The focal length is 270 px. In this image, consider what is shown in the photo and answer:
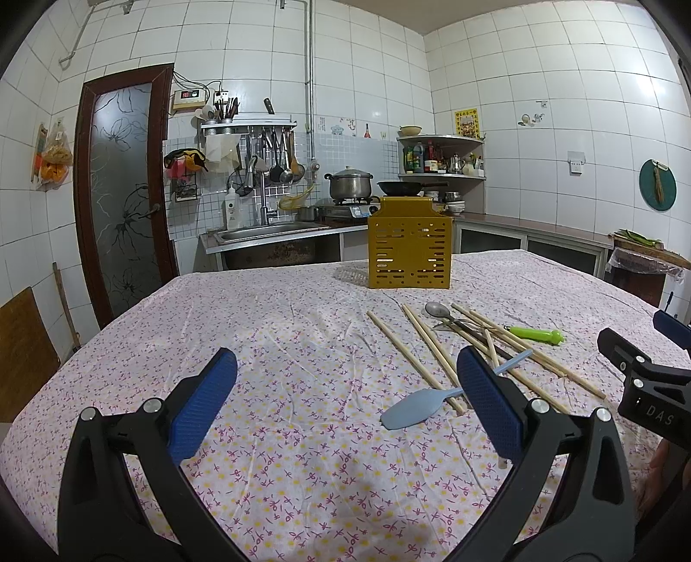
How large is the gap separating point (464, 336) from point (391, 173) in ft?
6.566

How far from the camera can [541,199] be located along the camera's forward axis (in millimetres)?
1565

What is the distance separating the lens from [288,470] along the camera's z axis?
0.146m

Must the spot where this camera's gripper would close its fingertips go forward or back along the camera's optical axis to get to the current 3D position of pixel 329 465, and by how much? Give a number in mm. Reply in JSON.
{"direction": "forward", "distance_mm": 20}

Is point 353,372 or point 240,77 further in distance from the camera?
point 240,77

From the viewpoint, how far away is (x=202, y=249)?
4.654ft

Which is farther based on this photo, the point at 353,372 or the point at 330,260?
the point at 330,260

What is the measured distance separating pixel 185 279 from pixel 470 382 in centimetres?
65.6

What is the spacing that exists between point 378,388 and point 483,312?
22.5 centimetres

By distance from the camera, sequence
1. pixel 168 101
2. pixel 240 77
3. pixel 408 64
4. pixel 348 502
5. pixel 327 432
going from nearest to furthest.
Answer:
pixel 348 502, pixel 327 432, pixel 168 101, pixel 240 77, pixel 408 64

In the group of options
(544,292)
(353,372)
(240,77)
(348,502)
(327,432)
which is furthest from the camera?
(240,77)

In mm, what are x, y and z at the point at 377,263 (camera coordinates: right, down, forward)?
(57, -23, 478)

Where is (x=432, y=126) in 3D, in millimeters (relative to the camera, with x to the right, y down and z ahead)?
(849, -1449, 2214)

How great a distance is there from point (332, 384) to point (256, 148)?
1537mm

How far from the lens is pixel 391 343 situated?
1.008 ft

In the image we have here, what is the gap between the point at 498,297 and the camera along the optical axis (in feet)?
1.334

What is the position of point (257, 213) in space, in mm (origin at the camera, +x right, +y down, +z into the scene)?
(-536, -377, 1530)

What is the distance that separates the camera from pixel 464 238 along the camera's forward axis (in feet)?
5.516

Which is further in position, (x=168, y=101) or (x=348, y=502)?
(x=168, y=101)

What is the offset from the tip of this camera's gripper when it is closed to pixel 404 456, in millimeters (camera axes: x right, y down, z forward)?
(42, 92, 23)

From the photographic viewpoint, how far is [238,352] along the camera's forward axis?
0.293 metres

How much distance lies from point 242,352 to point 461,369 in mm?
262

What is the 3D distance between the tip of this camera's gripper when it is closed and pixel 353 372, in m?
0.143

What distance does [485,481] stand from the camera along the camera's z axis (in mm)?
119

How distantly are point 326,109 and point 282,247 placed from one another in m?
1.142

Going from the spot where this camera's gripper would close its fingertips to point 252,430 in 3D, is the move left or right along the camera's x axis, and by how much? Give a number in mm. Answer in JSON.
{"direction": "left", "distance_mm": 75}

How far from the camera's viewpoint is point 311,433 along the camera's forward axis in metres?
0.181
